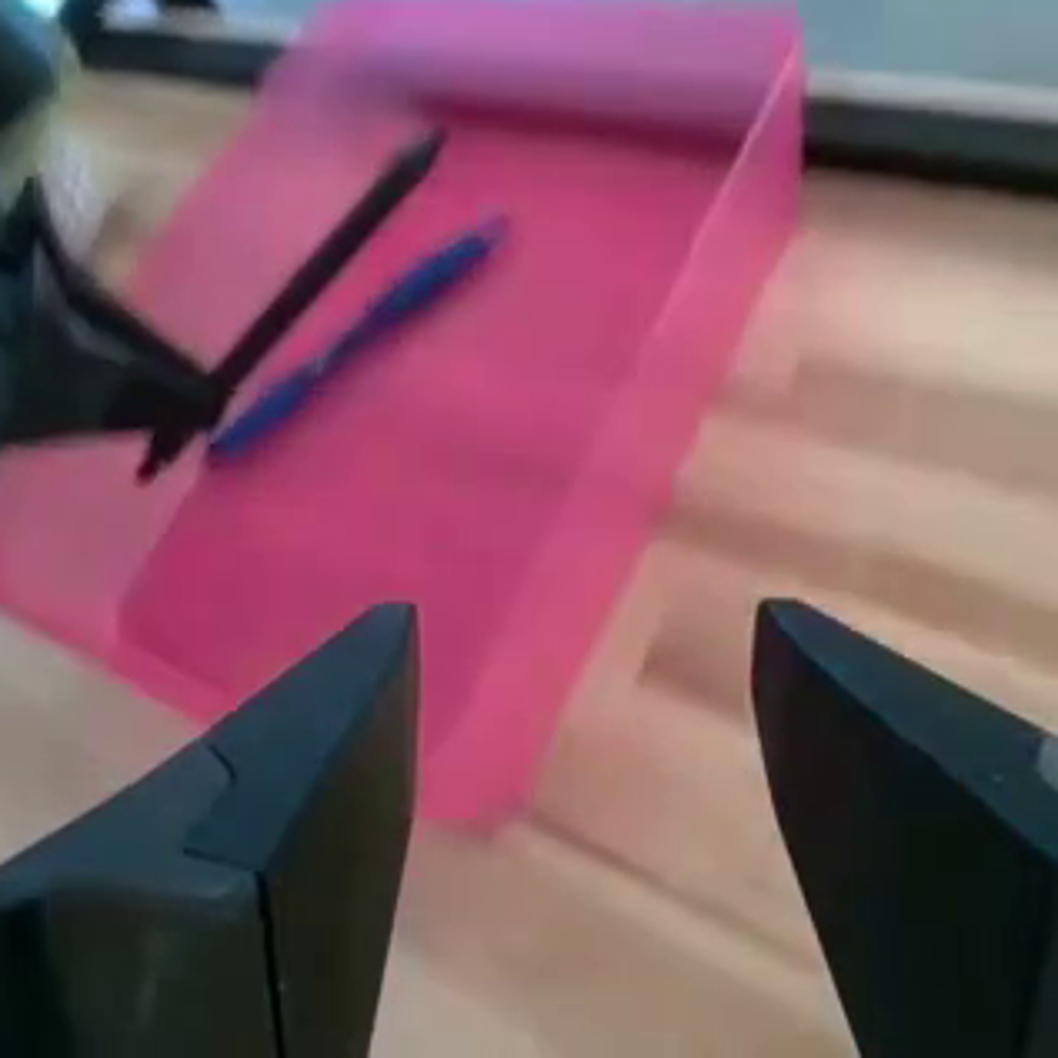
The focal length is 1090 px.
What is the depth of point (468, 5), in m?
0.384
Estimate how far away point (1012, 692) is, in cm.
26.9
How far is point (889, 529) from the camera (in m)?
0.299
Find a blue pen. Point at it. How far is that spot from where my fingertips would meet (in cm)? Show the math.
Where the fingertips would meet: at (600, 645), depth ≈ 10.9 cm
Blue pen: at (415, 292), depth ≈ 39.5 cm
Forward = object depth − fingertip depth = 39.5 − 10.9 = 28.6 cm
Right of the fingertips ≈ -3.9 cm
Down from the fingertips ≈ -8.0 cm
Total distance = √(forward² + right² + down²) = √(28.6² + (-3.9)² + (-8.0)²) = 30.0 cm
